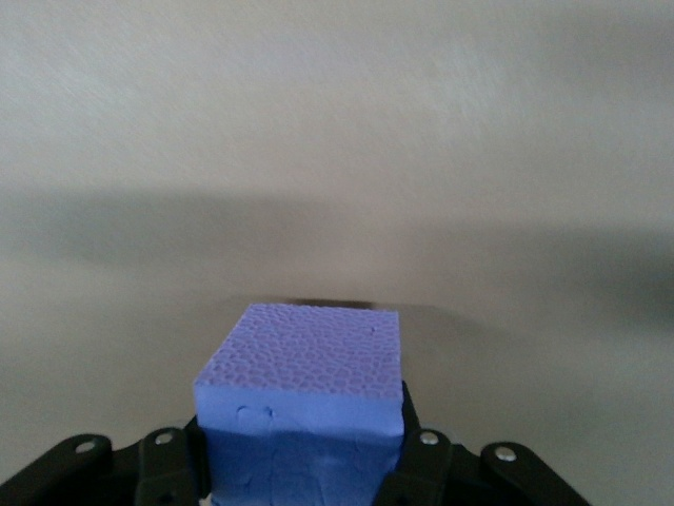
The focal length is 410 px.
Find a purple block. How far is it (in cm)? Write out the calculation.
Location: (298, 395)
Opposite edges: (196, 404), (401, 404)
Span in pixels = 401 - 196 = 205 px
Physical span ~ 5.7 cm
Distance from the camera = focal length * physical span / span in pixels = 410 * 5.7 / 205 = 11.4 cm
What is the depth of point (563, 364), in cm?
19.0
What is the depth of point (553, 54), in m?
0.158
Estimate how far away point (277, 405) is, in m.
0.112
